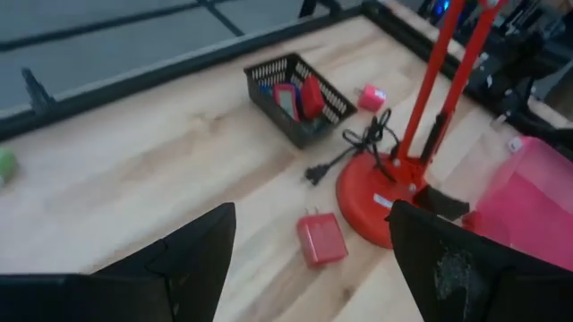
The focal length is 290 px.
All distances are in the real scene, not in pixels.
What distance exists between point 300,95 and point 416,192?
23.6cm

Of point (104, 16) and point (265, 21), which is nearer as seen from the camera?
point (104, 16)

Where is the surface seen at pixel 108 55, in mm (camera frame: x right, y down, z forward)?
(-1042, -627, 1665)

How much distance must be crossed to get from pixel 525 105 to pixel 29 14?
2436 millimetres

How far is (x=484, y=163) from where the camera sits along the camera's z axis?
0.543 meters

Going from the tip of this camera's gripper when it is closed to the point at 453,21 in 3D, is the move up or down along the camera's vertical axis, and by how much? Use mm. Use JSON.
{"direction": "up", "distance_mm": 151}

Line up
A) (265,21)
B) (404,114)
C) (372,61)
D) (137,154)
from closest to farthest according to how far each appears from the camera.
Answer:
(137,154)
(404,114)
(372,61)
(265,21)

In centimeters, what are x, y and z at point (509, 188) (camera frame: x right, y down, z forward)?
(39.6, 4.4, 51.2)

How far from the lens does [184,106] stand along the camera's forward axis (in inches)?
17.20

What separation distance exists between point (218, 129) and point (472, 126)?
51.5 centimetres

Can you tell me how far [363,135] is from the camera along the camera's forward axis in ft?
1.611

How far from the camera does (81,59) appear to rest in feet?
5.265

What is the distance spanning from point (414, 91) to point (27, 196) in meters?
0.660

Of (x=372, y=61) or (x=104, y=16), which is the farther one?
(x=104, y=16)

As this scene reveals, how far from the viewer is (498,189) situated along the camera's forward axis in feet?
1.483

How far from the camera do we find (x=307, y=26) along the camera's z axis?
638 millimetres

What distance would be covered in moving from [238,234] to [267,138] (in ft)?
0.518

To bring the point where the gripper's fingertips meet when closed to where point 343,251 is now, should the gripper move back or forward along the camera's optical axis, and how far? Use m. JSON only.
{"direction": "forward", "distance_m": 0.235}

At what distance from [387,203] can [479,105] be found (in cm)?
43.0

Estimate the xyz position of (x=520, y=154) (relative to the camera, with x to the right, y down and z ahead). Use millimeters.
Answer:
(392, -16, 484)

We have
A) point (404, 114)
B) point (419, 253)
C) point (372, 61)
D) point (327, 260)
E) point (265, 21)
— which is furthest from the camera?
point (265, 21)

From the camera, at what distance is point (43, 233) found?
30.2 cm

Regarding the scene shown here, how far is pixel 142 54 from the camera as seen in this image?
173.8cm

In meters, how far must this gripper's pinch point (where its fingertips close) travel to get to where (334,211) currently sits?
0.301

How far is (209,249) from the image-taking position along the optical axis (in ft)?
0.260

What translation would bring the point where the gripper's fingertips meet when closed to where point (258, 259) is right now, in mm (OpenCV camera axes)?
(-46, 94, 231)

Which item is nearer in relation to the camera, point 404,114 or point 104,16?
point 404,114
